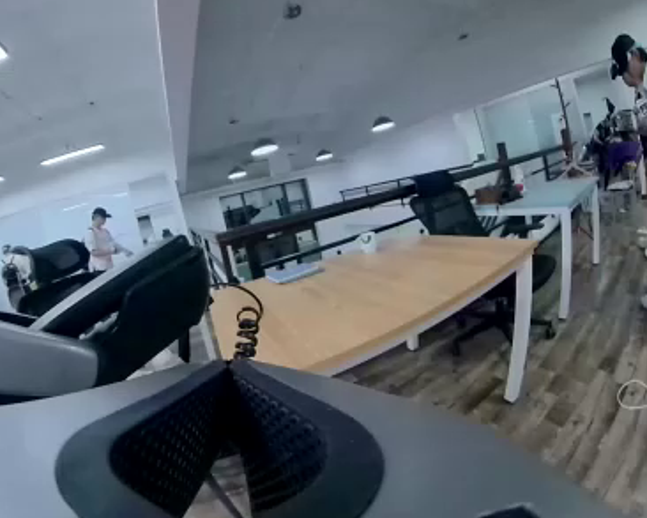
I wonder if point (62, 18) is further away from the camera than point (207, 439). yep
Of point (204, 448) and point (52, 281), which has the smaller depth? point (204, 448)
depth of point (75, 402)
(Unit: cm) 5
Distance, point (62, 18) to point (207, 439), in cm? 350
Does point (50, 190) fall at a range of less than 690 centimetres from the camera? yep
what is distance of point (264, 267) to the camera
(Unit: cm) 147
